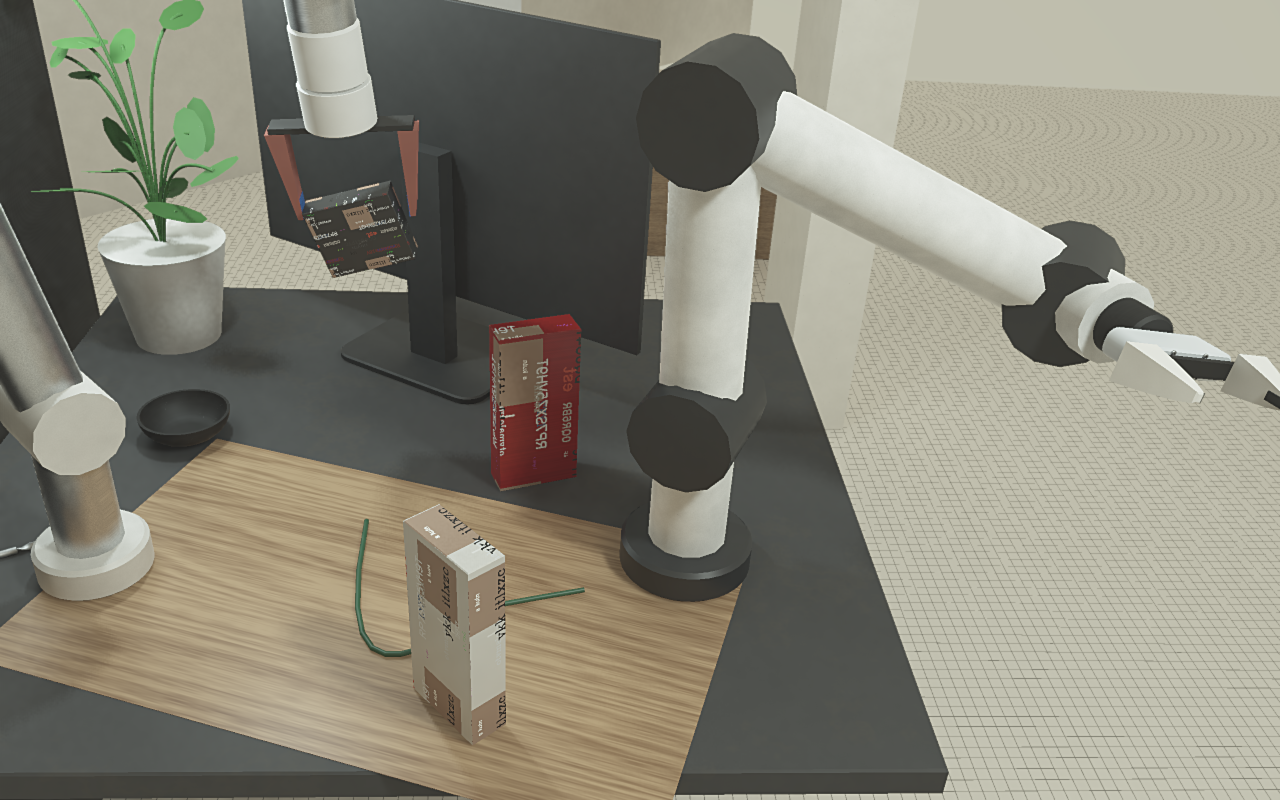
Edge to edge, the box at (360, 229) spans 9.3 centimeters.
The box at (360, 229) appears at a camera distance of 111.1 centimeters.
Measured in 3D, the distance from the box at (360, 229) to the monitor at (488, 174) is 21.6 centimeters.
